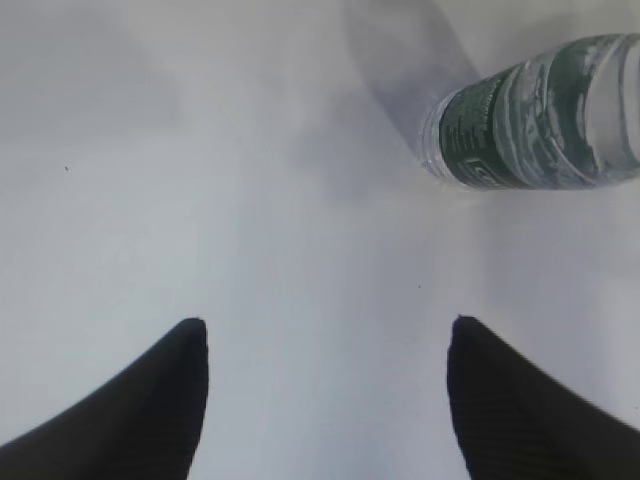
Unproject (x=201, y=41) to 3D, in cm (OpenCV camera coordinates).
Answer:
(-6.2, -9.5, 25.7)

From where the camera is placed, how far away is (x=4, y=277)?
0.25 meters

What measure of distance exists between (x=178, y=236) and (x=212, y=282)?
0.100ft

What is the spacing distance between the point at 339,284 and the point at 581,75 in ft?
0.52

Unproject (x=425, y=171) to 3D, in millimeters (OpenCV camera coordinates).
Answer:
(61, -30, 285)

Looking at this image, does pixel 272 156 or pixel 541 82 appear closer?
pixel 541 82

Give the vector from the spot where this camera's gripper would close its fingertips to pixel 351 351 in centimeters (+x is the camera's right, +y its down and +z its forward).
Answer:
(1.6, 4.2, 16.3)

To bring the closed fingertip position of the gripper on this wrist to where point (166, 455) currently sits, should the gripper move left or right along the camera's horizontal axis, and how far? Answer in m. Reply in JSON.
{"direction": "left", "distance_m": 0.031}

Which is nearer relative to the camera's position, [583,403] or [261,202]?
[583,403]

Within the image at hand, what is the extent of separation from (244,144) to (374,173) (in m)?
0.07

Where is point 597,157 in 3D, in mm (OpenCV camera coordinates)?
(96, -23, 171)

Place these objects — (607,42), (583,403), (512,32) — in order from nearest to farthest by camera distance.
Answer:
(583,403), (607,42), (512,32)

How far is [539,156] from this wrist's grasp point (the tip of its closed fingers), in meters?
0.12

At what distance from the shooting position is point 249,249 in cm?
26.8

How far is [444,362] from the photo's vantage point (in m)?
0.29

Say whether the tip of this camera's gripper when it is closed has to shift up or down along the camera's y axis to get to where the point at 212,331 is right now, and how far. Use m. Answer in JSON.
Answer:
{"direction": "down", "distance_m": 0.027}

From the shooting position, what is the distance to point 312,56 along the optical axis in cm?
26.8

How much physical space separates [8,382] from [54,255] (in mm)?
68

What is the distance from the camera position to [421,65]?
280 mm

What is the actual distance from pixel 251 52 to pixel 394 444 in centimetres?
23.7

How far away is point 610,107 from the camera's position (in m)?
0.17

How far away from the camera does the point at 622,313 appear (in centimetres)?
31.6

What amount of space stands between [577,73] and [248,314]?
19.1 cm

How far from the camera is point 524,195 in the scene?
0.977 ft

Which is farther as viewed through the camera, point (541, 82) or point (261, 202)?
point (261, 202)

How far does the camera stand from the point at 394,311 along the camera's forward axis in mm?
287

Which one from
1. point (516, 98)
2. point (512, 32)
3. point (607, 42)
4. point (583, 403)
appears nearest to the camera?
point (583, 403)
